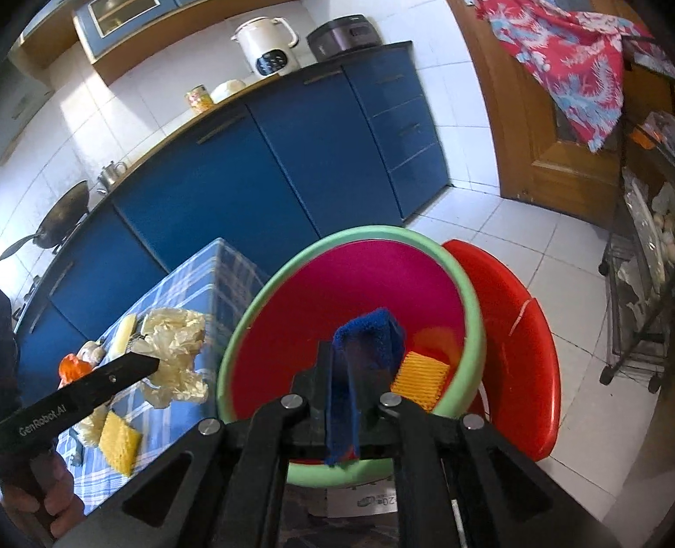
depth check: point [143, 379] vs point [510, 195], which is farther
Use a full sentence. -> Of the pair point [143, 379] and point [510, 195], the one farther out is point [510, 195].
Out of the blue sponge at [364, 340] and point [331, 172], which one is the farther away? Use a full sentence. -> When the blue sponge at [364, 340] and point [331, 172] are compared by camera distance, the farther is point [331, 172].
How far does the camera sit from point [374, 289]? Use a full sentence. -> The depth at point [374, 289] is 32.5 centimeters.
depth of point [246, 115]
Use a full sentence. -> Point [246, 115] sits 63.9 centimeters from the camera.
What's the z-distance of point [119, 185] from the camera? Use a full sentence. -> The camera sees point [119, 185] at a depth of 50.1 centimeters.
